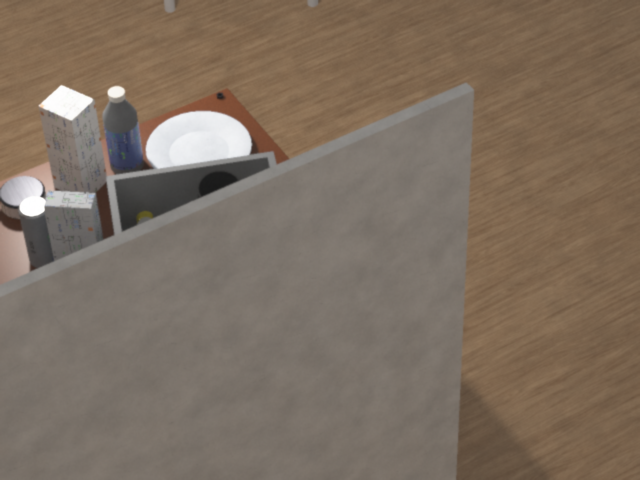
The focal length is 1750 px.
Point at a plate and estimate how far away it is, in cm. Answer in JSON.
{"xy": [197, 139], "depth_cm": 331.6}
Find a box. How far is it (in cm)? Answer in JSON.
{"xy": [73, 141], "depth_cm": 310.6}
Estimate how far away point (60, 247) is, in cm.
304.2
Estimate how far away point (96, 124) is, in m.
3.14
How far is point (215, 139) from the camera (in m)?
3.31
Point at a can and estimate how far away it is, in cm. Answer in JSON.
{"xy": [36, 231], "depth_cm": 302.6}
